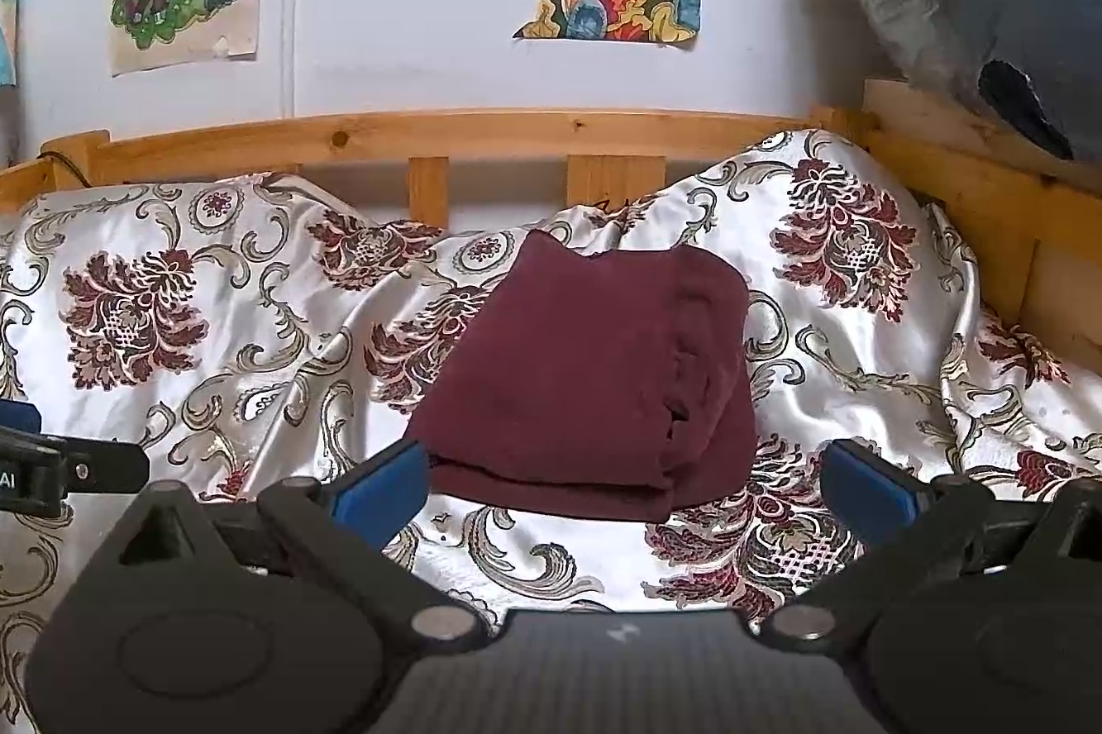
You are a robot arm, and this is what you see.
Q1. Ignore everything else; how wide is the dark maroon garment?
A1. Best guess: 22.1 cm.

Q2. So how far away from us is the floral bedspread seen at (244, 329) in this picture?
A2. The depth is 49.0 cm.

